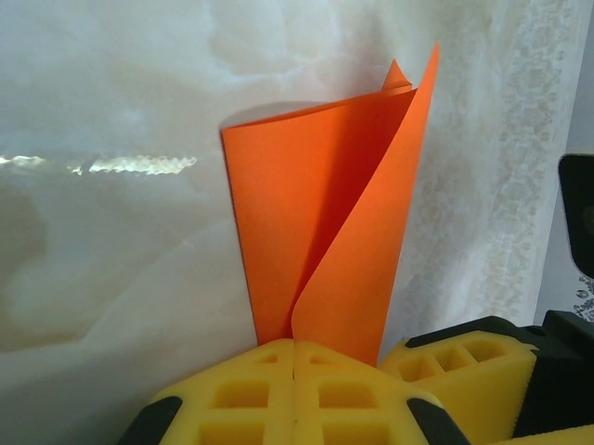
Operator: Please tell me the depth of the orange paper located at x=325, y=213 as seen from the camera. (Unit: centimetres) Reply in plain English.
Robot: Estimated at 9.4 cm.
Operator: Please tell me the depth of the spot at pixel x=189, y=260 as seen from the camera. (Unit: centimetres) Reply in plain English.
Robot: Estimated at 7.2 cm.
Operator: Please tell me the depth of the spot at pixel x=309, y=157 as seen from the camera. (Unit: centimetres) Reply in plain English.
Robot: Estimated at 8.7 cm.
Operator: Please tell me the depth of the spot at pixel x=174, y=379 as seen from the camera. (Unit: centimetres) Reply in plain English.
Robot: Estimated at 7.4 cm.
